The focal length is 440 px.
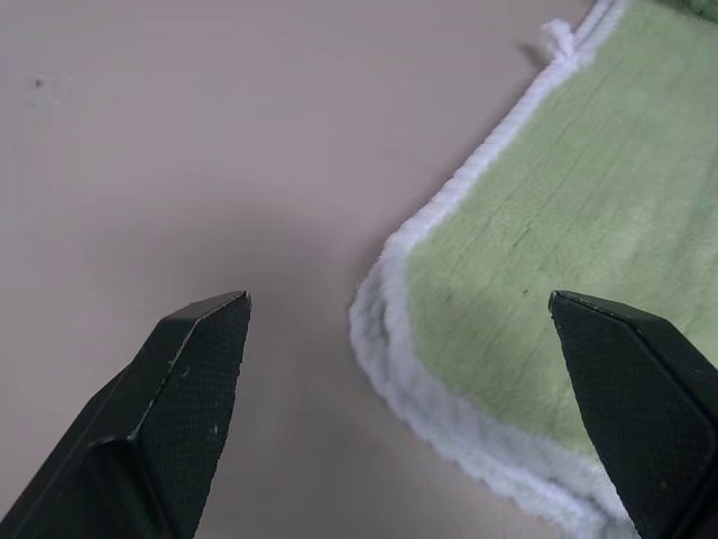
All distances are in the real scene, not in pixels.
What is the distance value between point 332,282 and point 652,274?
120mm

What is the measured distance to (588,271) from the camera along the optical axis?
16.3 cm

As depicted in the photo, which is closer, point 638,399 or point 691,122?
point 638,399

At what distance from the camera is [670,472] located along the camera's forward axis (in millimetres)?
64

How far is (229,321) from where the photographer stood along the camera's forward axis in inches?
3.57

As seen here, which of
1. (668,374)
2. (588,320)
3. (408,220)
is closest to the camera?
(668,374)

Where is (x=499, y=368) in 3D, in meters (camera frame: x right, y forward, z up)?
(0.044, 0.139, -0.031)

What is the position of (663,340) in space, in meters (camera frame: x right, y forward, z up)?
(0.049, 0.070, -0.011)

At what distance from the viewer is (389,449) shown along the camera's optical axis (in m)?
0.13

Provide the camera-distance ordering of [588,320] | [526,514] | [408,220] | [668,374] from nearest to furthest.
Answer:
[668,374]
[588,320]
[526,514]
[408,220]

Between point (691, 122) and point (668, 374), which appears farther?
point (691, 122)

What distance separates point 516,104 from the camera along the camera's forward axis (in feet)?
0.71

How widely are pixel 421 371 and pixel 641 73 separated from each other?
0.710 ft

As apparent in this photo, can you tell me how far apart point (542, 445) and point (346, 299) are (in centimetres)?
7.5

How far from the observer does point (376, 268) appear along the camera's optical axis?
0.519ft

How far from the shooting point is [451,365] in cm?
14.0

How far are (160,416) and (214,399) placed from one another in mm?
18

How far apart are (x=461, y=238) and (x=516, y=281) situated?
0.03 m

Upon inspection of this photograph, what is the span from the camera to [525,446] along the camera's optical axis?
0.420ft

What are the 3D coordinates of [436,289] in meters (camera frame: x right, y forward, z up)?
(0.027, 0.155, -0.006)

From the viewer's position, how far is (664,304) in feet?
0.52

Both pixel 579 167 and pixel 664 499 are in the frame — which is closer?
pixel 664 499

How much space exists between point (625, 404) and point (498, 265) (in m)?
0.09
